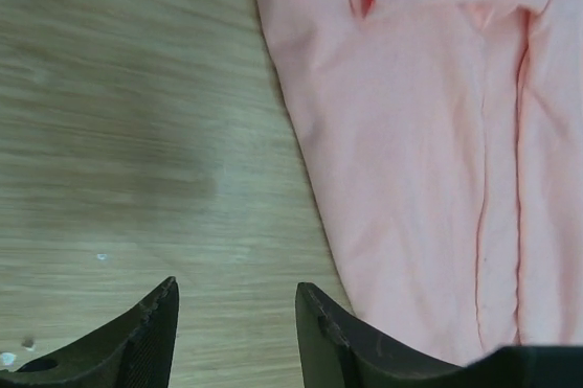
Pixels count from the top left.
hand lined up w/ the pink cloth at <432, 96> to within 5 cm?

no

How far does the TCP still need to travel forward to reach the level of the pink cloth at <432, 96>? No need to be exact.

about 9 cm

